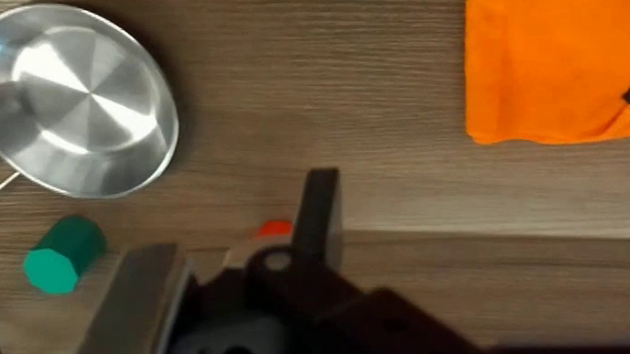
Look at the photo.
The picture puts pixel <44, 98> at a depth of 49.0cm.
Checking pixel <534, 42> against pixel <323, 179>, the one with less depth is pixel <323, 179>.
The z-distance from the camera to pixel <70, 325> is 60.5cm.
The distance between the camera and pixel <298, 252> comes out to 12.1cm.
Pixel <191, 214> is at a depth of 51.1cm.
